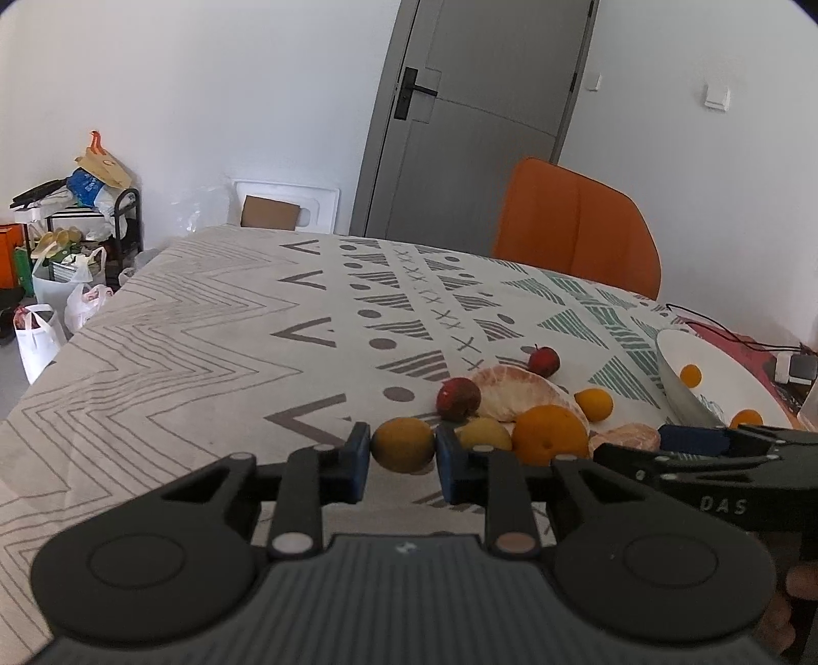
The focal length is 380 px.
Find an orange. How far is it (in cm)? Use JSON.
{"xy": [549, 430], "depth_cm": 17.7}
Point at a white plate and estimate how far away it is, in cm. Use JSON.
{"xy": [728, 389], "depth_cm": 31.1}
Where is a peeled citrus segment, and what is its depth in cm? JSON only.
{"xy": [509, 391], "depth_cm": 22.6}
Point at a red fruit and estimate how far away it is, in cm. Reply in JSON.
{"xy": [458, 398], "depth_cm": 20.2}
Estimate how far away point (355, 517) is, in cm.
14.9
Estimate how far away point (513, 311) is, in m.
0.35
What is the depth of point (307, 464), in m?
0.09
